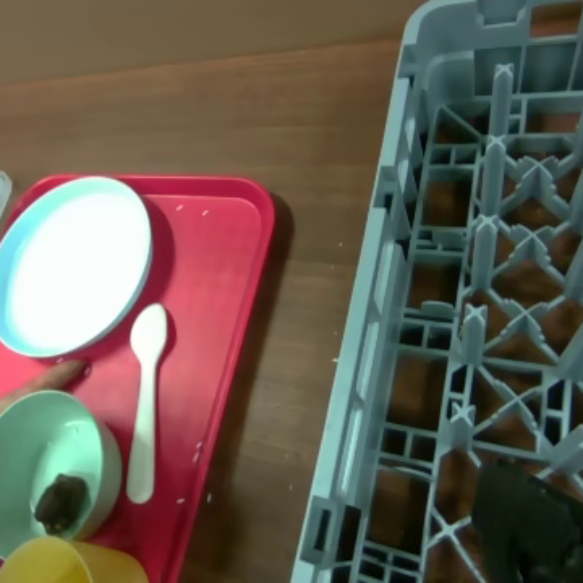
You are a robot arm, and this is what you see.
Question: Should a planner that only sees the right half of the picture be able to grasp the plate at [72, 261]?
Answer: No

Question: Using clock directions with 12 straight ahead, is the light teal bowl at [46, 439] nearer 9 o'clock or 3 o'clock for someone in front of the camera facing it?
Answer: 3 o'clock

